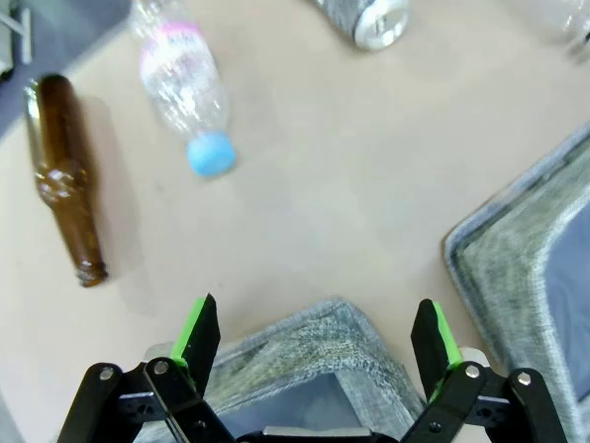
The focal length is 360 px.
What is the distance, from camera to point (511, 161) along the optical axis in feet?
0.79

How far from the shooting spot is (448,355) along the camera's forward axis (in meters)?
0.10

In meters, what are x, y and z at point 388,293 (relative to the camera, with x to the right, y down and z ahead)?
(0.067, 0.051, 0.246)

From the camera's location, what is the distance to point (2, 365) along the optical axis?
28.9 cm

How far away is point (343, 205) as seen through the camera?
25.6cm

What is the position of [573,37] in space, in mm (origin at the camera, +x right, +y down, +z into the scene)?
(270, -178, 237)

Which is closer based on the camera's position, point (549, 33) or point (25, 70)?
point (549, 33)

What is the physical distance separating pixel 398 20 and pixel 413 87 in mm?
55

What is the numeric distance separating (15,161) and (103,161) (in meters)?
0.14

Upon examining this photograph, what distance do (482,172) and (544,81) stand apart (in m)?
0.11

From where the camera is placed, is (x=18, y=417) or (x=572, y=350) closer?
(x=572, y=350)

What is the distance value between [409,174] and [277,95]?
11.8cm

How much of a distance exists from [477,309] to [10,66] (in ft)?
6.47

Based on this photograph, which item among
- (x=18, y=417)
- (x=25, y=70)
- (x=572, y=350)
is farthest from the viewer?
(x=25, y=70)

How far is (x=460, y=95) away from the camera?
249 mm

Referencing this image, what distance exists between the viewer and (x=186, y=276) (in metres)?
0.27

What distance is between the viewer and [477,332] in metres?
0.23

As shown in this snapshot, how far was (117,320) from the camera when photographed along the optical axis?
10.73 inches

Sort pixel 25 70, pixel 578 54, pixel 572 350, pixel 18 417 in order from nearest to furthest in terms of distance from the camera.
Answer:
1. pixel 572 350
2. pixel 578 54
3. pixel 18 417
4. pixel 25 70

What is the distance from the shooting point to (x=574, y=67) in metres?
0.23

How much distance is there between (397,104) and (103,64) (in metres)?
0.28

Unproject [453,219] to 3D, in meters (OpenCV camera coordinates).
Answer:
(0.116, -0.001, 0.244)

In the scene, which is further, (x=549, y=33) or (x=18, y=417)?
(x=18, y=417)
